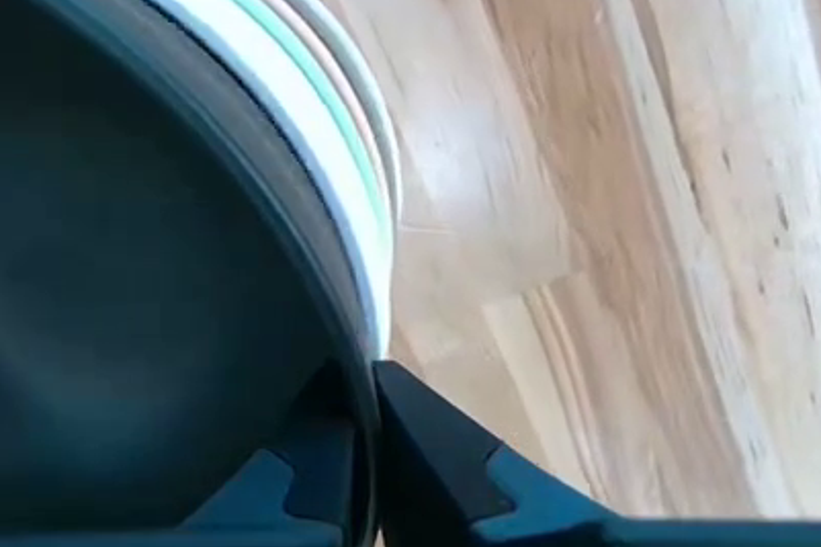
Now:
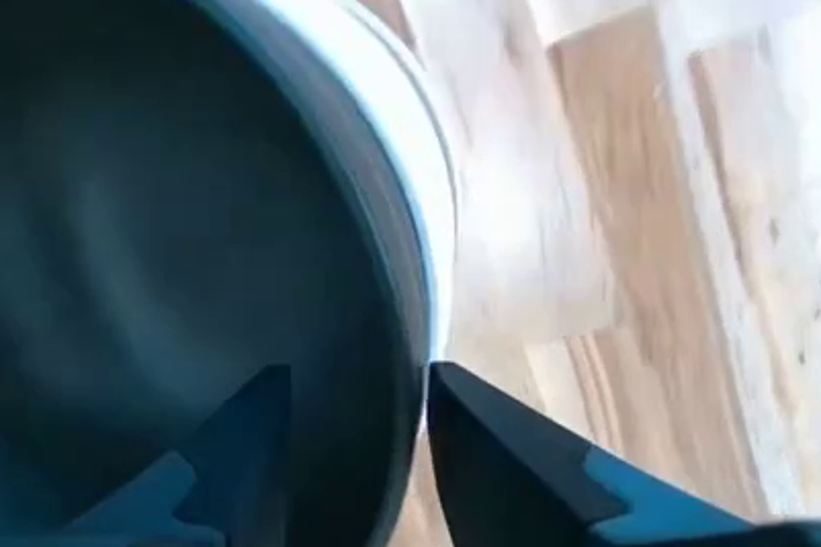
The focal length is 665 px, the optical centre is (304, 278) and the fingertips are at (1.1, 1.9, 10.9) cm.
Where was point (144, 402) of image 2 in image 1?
[31, 452]
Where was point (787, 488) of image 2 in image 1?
[752, 418]
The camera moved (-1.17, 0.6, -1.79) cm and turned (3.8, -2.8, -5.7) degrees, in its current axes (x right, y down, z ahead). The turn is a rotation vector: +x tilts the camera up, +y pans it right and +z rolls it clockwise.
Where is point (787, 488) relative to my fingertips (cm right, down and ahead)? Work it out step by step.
Match in image 1: (752, 418)
Lens distortion: small
Without the rotation = (752, 418) rotated by (-3.8, 2.8, 5.7) degrees = (791, 519)
Shift in y = 519 - 488 = 31 px
Pixels from centre = 519 - 278 = 241 px
Depth = (focal length · move down - pixels from centre · move ahead) / shift = (665 · 0.6 - 241 · (-1.79)) / 31 = (399 - (-431.39)) / 31 = 830.39 / 31 = 26.8 cm
Right of the camera ≈ 19.7 cm
Down from the camera ≈ 8.6 cm
From the fingertips = (right, down, depth) - fingertips = (19.7, 8.6, 26.8) - (1.1, 1.9, 10.9) = (18.6, 6.7, 15.9) cm
Between the fingers? no
